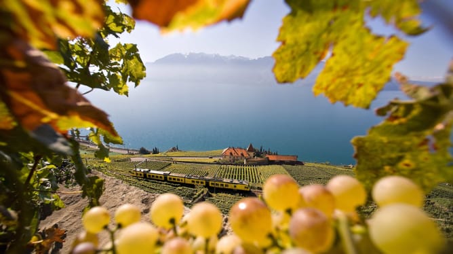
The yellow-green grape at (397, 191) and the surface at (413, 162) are 1.2 centimetres apart.
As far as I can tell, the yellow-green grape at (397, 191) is 8.5 centimetres from the camera.
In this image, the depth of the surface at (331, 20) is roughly 8.6 centimetres.
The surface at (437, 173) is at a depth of 8.7 centimetres.
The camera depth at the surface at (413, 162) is 8.8 centimetres.
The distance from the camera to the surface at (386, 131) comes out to 8.8 centimetres.
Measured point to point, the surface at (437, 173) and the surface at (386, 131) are 2.1 centimetres apart.
